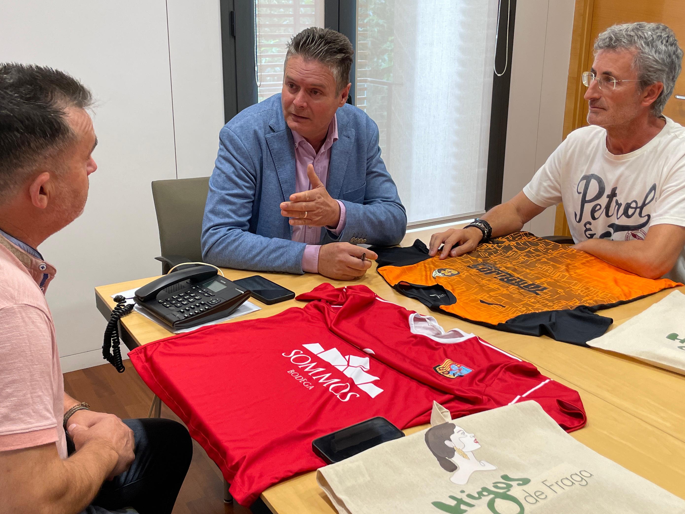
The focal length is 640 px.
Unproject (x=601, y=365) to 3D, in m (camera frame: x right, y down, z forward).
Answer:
(0.56, 0.23, 1.42)

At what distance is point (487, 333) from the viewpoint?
1570 mm

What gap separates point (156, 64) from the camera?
2931 millimetres

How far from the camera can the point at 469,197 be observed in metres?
4.27

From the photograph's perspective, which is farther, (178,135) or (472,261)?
(178,135)

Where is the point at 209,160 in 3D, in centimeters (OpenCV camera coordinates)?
(-67, -49, 320)

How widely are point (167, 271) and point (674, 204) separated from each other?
5.66 feet

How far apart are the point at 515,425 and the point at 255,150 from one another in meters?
1.33

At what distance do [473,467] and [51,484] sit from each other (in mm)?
636

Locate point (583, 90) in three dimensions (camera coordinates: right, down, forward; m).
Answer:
(1.57, -1.09, 4.22)

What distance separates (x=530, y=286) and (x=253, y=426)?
3.28ft

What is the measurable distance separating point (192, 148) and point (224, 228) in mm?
1274

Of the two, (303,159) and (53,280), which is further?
(53,280)

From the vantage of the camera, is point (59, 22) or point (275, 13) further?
point (275, 13)

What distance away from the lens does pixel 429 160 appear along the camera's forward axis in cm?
401

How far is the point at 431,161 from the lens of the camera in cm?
402

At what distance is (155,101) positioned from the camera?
9.74 ft

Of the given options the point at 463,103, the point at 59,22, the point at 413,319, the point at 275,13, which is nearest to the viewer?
the point at 413,319

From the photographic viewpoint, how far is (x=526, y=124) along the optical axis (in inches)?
169

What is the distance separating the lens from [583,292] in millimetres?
1772

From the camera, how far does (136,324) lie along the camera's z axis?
157cm

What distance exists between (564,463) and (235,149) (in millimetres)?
1442

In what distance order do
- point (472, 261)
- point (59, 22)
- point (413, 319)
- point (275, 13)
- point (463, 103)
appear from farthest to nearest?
1. point (463, 103)
2. point (275, 13)
3. point (59, 22)
4. point (472, 261)
5. point (413, 319)
